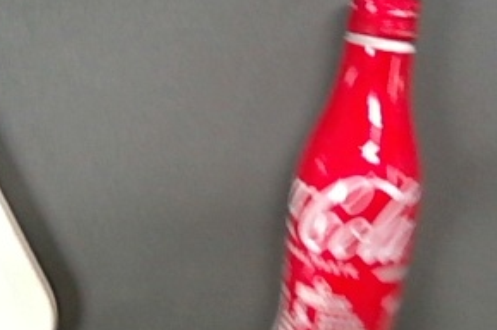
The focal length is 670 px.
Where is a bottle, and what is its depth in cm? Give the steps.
Position in the image: (348, 231)
Edge pixels: (287, 205), (416, 225)
Size in the image = sqrt((416 - 287)^2 + (225 - 205)^2) = 131 px
Physical size ≈ 5.4 cm
Depth = focal length * physical size / size in the image = 670 * 5.4 / 131 = 27.6 cm
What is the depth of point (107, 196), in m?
0.304
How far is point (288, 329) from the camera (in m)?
0.281
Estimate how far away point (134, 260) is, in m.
0.309
